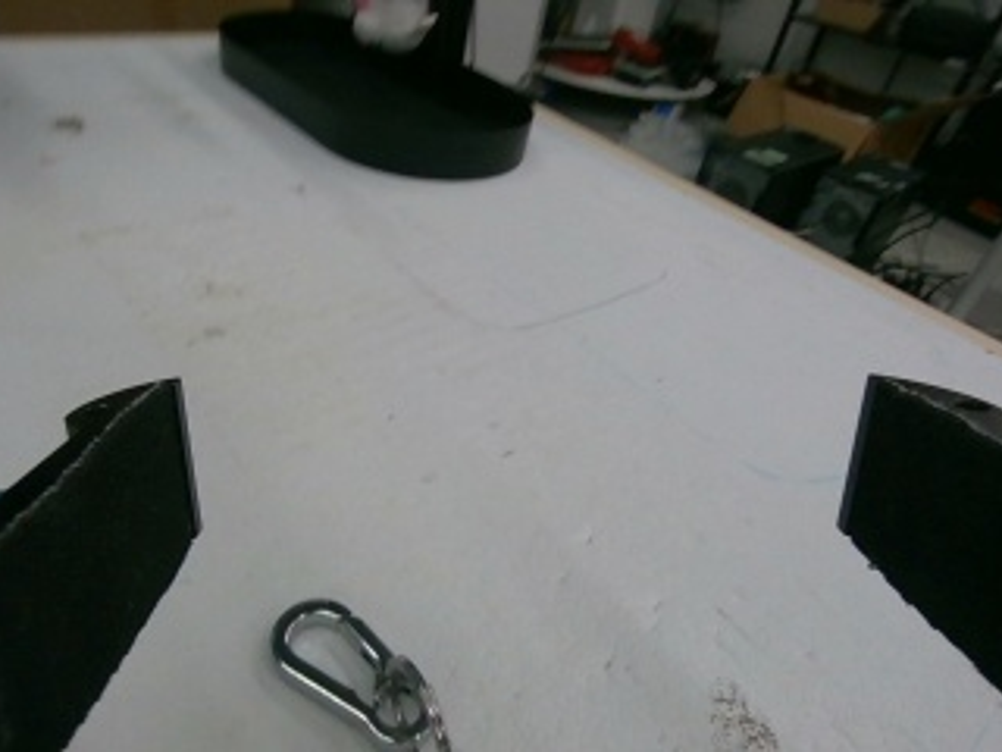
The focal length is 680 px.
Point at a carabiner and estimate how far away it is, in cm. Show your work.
Pixel: (402, 719)
Edges: (340, 712), (389, 651)
Size in the image = sqrt((389 - 340)^2 + (712 - 651)^2) = 78 px
Real size ≈ 1.8 cm
Depth = focal length * real size / size in the image = 680 * 1.8 / 78 = 15.7 cm
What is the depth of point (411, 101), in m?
0.532
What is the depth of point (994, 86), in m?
2.191
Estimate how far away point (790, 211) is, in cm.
158.4
